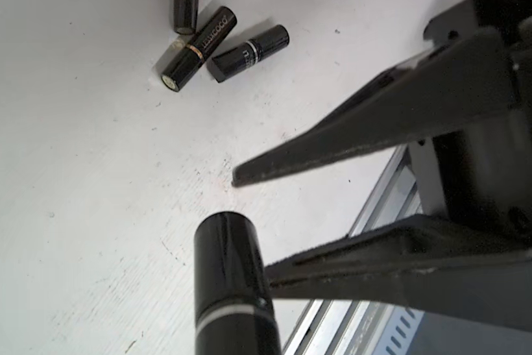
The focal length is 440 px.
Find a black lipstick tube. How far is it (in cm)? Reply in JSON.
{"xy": [187, 60], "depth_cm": 34.0}
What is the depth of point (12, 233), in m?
0.29
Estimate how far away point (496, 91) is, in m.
0.11
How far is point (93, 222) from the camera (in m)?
0.32
